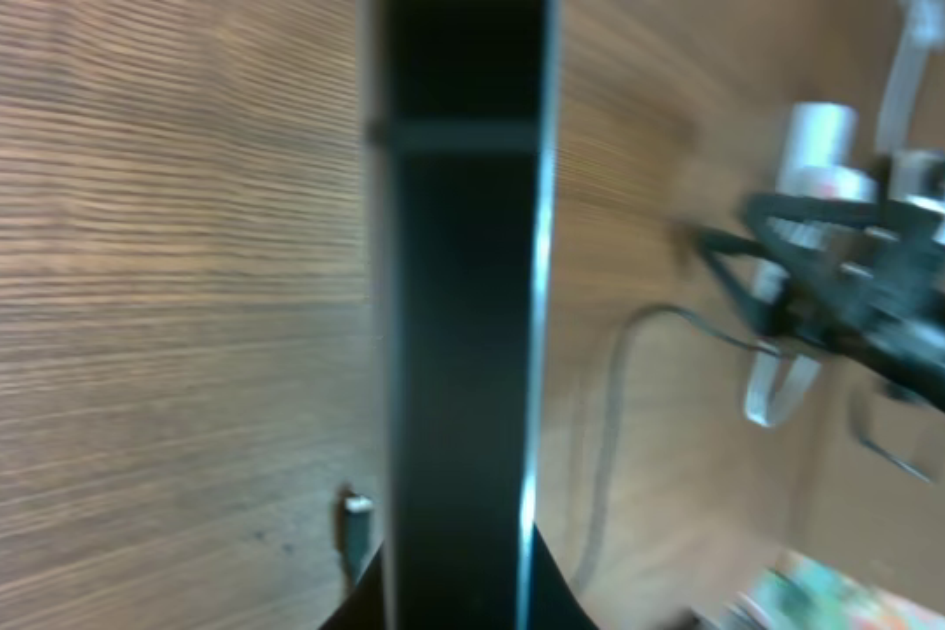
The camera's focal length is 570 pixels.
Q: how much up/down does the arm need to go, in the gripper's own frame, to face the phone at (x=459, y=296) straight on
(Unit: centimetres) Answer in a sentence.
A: To bring the jaws onto the phone at (x=459, y=296) vertically in the wrist view, the gripper should travel 5.1cm up.
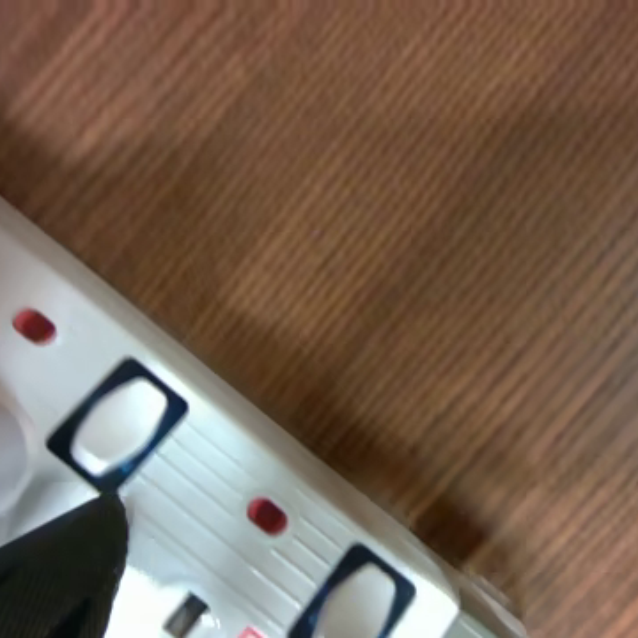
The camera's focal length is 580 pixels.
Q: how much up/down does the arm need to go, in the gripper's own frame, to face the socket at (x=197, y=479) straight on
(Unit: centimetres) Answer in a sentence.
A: To bring the jaws onto the socket at (x=197, y=479) vertically in the wrist view, the gripper should travel 0.1cm up.
